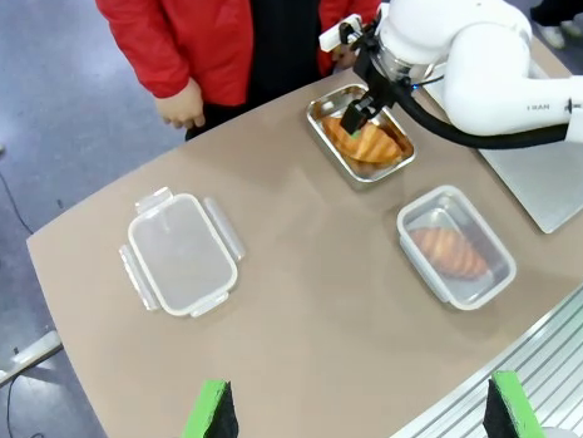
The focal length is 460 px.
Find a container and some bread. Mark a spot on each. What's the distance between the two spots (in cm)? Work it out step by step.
Container: at (443, 207), depth: about 75.9 cm
Bread: at (449, 251), depth: about 74.9 cm
Difference in the image plane: about 7.5 cm
Depth difference = 75.9 - 74.9 = 1.0 cm
Total distance = sqrt(difference in the image plane^2 + depth difference^2) = sqrt(7.5^2 + 1.0^2) = 7.6 cm
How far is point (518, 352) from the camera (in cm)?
85.6
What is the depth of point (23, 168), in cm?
155.4
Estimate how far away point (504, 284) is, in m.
0.687
